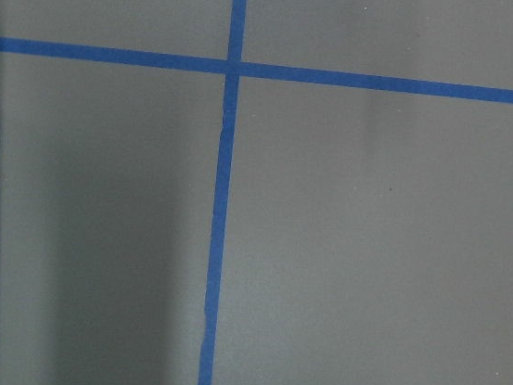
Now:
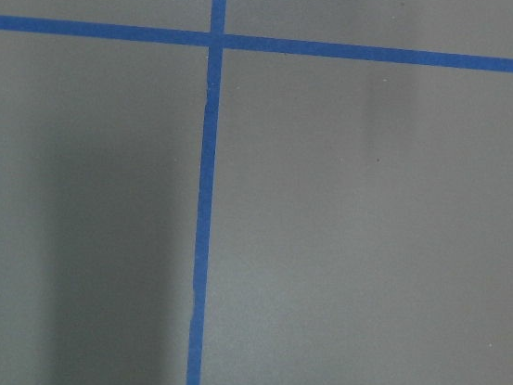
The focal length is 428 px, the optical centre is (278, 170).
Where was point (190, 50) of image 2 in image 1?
[207, 77]
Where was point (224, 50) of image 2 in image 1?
[241, 78]
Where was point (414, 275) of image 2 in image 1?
[421, 301]
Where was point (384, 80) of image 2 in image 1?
[397, 109]
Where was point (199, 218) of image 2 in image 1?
[213, 242]
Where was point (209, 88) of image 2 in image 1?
[225, 115]
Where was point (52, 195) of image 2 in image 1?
[67, 218]
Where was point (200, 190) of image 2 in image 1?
[214, 215]
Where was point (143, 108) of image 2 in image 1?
[159, 133]
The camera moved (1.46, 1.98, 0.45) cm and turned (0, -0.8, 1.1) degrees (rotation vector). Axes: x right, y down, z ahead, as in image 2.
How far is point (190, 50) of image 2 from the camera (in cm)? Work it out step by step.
Match in image 1: (207, 77)
Lens distortion: small
Corrected for the turn = (207, 77) rotated by (0, 0.8, -1.1) degrees = (211, 79)
Disparity in y = 79 − 50 = 29 px
Pixels from centre = 79 − 170 = -91 px
Depth = (focal length × move down − pixels from centre × move ahead) / disparity = (428 × 1.98 − (-91) × 0.45) / 29 = (847.44 − (-40.95)) / 29 = 888.39 / 29 = 30.6 cm
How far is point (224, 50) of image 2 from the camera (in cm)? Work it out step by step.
Match in image 1: (241, 78)
Lens distortion: small
Corrected for the turn = (241, 78) rotated by (0, 0.8, -1.1) degrees = (245, 79)
Disparity in y = 79 − 50 = 29 px
Pixels from centre = 79 − 170 = -91 px
Depth = (focal length × move down − pixels from centre × move ahead) / disparity = (428 × 1.98 − (-91) × 0.45) / 29 = (847.44 − (-40.95)) / 29 = 888.39 / 29 = 30.6 cm
